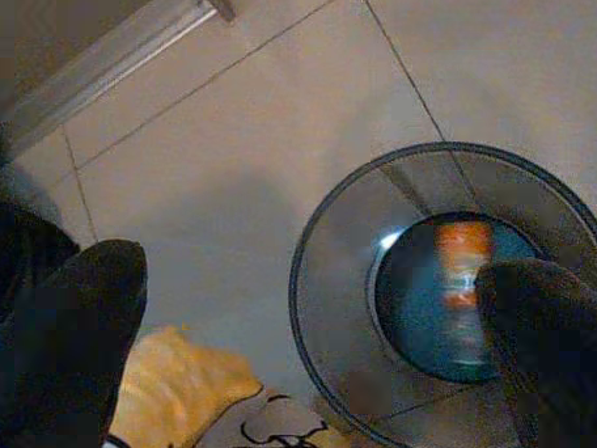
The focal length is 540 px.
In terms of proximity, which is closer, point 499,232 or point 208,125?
point 499,232

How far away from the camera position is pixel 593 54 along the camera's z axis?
2.063ft

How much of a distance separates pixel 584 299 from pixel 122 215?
84.0cm

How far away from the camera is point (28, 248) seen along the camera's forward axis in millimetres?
777

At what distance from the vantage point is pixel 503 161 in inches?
20.78

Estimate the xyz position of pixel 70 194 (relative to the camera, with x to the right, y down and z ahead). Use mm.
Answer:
(-391, -50, 898)

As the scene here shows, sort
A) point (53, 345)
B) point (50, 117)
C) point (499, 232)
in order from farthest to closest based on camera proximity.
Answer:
point (50, 117) → point (499, 232) → point (53, 345)

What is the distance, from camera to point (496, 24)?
26.34 inches

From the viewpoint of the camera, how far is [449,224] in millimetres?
633

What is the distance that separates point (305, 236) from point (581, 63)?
1.240 feet

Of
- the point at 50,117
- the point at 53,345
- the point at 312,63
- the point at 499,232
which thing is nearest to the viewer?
the point at 53,345

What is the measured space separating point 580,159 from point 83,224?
0.73 meters

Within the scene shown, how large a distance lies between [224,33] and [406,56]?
286 millimetres

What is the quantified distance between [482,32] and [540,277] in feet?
2.17

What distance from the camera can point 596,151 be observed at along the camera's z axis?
614 mm

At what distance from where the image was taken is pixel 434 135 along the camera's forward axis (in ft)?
2.23

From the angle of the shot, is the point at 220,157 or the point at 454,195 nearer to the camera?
the point at 454,195

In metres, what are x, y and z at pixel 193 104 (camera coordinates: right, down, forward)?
(-0.163, -0.185, 0.824)

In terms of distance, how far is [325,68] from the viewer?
0.75 metres

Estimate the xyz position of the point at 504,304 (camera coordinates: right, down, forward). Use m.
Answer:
(0.035, 0.014, 0.094)

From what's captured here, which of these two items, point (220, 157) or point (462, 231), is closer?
point (462, 231)

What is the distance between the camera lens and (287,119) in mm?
760

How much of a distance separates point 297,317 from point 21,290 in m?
0.44
